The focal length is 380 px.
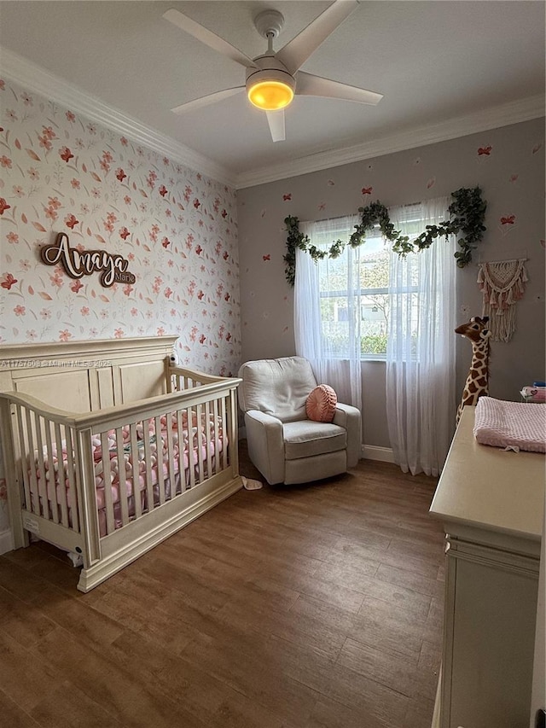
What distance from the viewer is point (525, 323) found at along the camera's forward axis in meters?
2.72

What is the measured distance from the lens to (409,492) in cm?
276

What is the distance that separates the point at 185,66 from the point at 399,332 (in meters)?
2.28

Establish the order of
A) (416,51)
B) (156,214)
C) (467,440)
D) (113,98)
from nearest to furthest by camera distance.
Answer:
(467,440) < (416,51) < (113,98) < (156,214)

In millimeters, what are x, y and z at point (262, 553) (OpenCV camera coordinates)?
(-58, 1030, 2055)

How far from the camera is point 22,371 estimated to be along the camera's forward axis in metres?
2.12

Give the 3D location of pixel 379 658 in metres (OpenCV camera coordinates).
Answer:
(0.40, 1.10, 1.41)

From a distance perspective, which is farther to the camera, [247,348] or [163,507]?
[247,348]

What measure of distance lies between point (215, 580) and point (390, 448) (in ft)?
6.54

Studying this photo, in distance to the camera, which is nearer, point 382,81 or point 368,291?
point 382,81

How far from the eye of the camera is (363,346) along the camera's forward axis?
11.0 ft

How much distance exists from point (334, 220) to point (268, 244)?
27.9 inches

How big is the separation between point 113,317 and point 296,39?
1955 millimetres

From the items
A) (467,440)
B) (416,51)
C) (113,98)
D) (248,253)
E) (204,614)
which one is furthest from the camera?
(248,253)

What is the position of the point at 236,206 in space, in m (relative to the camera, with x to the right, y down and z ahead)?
(-0.37, -1.60, 3.84)

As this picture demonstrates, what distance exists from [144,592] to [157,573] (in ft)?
0.44

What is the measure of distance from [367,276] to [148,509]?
2.44 m

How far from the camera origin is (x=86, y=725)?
119cm

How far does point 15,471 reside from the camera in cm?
210

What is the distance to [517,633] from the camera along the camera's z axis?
0.79 meters

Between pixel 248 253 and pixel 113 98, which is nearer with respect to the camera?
pixel 113 98

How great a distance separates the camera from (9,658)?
1426 millimetres

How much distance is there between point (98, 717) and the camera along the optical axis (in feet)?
3.98
